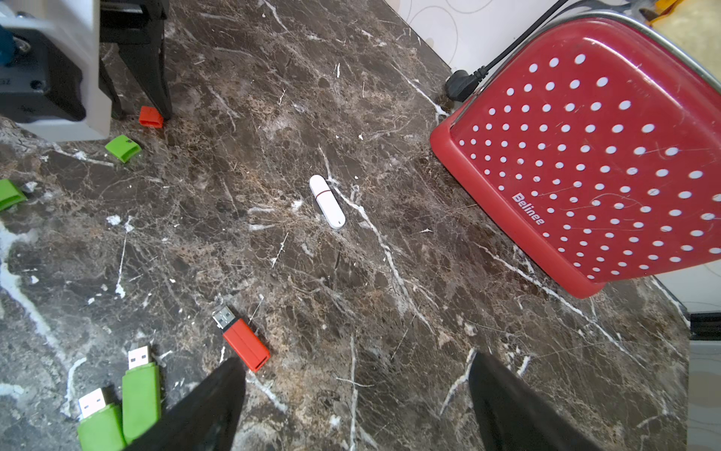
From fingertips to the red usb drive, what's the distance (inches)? The straight-line distance between the gripper tips and the red usb drive is 5.8 in.
